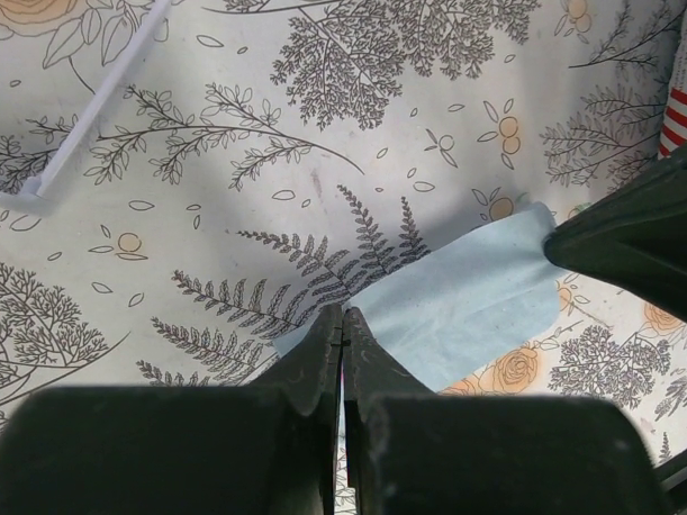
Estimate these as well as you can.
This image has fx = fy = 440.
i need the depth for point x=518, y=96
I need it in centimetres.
19.2cm
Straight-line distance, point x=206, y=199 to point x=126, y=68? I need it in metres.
0.050m
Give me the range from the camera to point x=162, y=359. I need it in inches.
6.6in
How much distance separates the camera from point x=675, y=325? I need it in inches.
9.8in
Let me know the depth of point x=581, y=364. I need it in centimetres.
23.2cm
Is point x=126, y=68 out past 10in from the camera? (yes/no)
no
